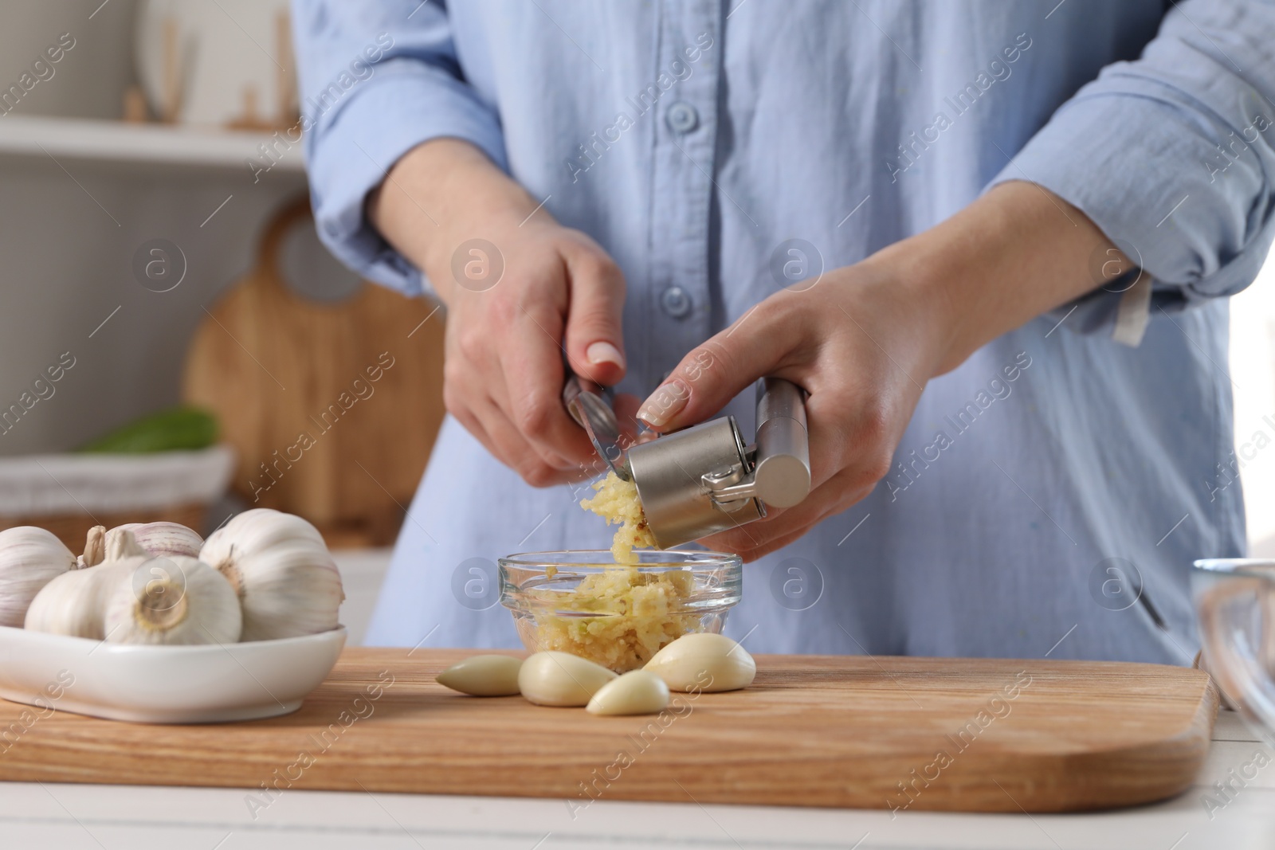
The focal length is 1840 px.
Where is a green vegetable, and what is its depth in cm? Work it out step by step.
Position in the image: (159, 433)
Edges: (76, 450), (216, 423)
Apparent span = sqrt((216 - 76)^2 + (450 - 423)^2) = 143 px
Physical span ≈ 8.8 cm
Distance = focal length * physical span / apparent span = 1840 * 8.8 / 143 = 113.2 cm
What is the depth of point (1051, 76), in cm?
76.2
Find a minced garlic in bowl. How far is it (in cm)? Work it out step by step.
Position in the image: (617, 601)
Edges: (505, 605), (739, 593)
Apparent span = sqrt((739 - 505)^2 + (605 - 593)^2) = 234 px
Physical span ≈ 8.5 cm
Distance = focal length * physical span / apparent span = 1840 * 8.5 / 234 = 66.8 cm
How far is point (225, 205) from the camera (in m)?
1.337
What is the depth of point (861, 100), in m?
0.766
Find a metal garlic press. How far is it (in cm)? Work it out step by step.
Position in the image: (703, 461)
Edges: (593, 446), (807, 472)
Apparent span = sqrt((807 - 593)^2 + (472 - 446)^2) = 216 px
Physical span ≈ 7.2 cm
Distance = focal length * physical span / apparent span = 1840 * 7.2 / 216 = 61.3 cm
